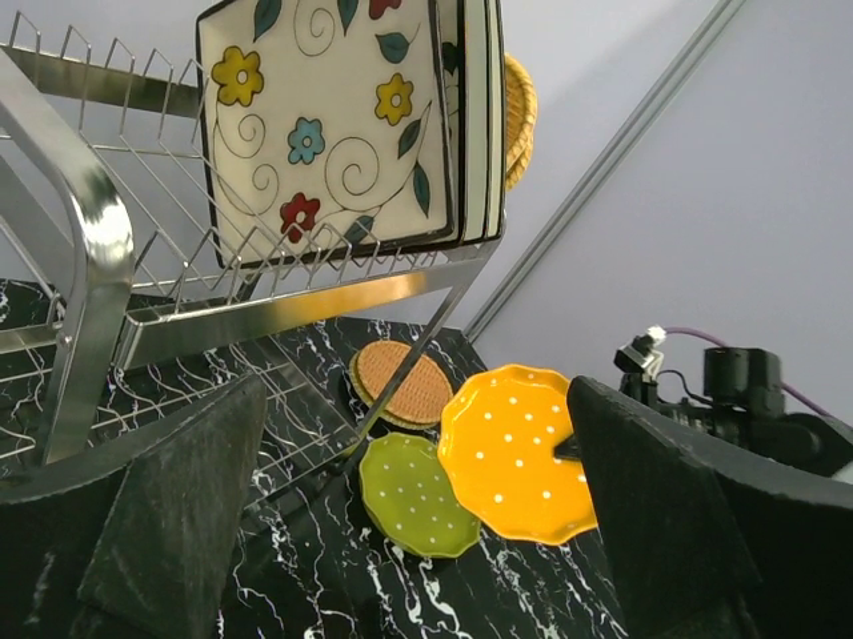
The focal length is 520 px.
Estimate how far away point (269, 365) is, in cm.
77.7
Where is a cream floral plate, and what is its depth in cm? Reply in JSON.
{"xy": [324, 123], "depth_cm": 38.8}
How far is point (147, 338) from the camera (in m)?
0.230
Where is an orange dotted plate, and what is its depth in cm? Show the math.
Location: (504, 422)
Endpoints: (493, 371), (527, 539)
Size in the image = √((527 − 493)² + (539 − 371)²) = 171 px
Physical size ≈ 18.2 cm
Depth = focal length × physical size ÷ size in the image = 520 × 18.2 ÷ 171 = 55.3 cm
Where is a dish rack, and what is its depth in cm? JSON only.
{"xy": [128, 238], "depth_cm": 21.0}
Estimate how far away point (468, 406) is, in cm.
57.8
